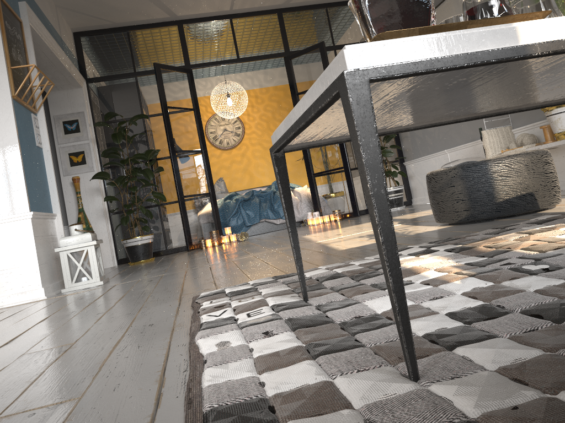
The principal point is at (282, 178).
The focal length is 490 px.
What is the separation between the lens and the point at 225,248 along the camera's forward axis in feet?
16.7

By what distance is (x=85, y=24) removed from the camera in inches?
238

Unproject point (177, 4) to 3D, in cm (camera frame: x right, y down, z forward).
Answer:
(-129, -213, 599)

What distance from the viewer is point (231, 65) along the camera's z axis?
8.68 m

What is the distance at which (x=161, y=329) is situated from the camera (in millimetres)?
1480

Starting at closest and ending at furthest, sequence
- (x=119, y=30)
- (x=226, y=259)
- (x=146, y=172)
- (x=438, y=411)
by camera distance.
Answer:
(x=438, y=411), (x=226, y=259), (x=146, y=172), (x=119, y=30)

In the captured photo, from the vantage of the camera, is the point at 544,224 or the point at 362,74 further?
the point at 544,224

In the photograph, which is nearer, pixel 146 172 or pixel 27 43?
pixel 27 43

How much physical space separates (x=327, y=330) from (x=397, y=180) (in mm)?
5938

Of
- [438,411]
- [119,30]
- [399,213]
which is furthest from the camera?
[119,30]

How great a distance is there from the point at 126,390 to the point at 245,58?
597cm

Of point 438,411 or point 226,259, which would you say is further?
point 226,259

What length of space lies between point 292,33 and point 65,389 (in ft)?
20.3

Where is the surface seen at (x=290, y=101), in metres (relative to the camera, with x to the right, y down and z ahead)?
(0.15, -1.48, 9.37)

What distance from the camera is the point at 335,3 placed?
6847 millimetres

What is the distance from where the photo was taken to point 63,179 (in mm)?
5868

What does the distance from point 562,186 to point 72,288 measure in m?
3.89

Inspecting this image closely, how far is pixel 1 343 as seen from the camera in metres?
1.79

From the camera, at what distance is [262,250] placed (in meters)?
3.83

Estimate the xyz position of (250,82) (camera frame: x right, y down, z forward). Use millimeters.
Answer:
(-603, -1824, 9272)

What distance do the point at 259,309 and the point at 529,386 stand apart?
2.77 feet

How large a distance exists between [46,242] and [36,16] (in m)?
2.06

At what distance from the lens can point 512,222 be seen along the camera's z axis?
96.3 inches
